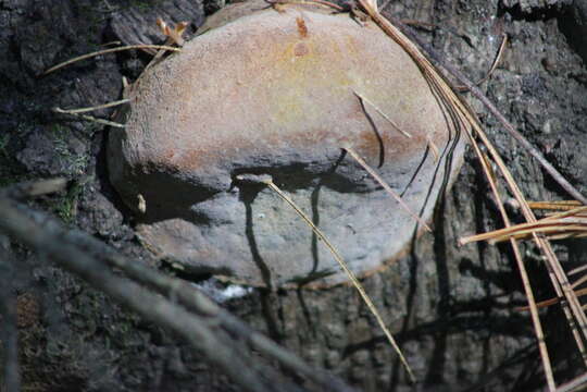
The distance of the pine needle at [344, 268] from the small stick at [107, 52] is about 3 inches.
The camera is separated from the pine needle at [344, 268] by 8 inches.
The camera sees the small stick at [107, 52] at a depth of 8 inches.
